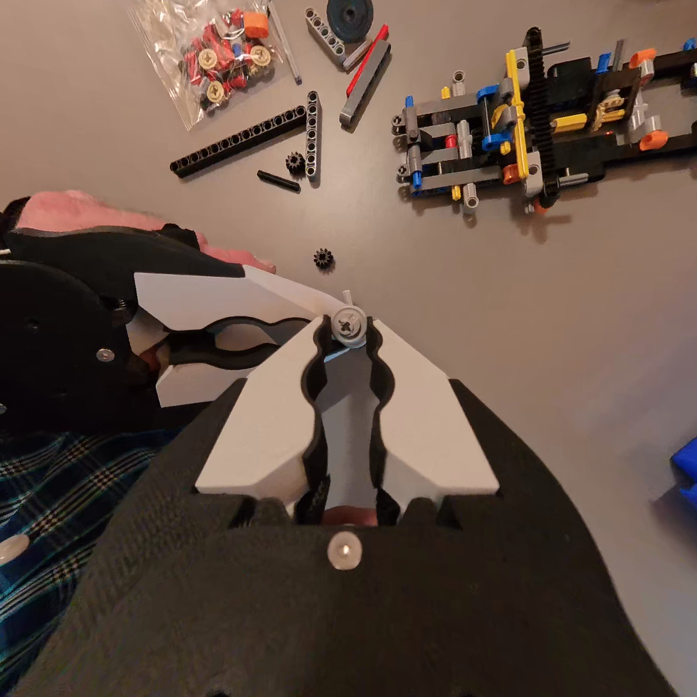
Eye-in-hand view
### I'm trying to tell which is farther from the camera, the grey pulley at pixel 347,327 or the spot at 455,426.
grey pulley at pixel 347,327

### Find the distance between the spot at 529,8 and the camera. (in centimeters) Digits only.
18.3

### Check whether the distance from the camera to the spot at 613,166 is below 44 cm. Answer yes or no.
yes

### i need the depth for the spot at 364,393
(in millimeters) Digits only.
202

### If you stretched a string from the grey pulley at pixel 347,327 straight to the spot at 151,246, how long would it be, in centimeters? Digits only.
8.6

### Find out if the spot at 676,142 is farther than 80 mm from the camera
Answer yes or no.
yes

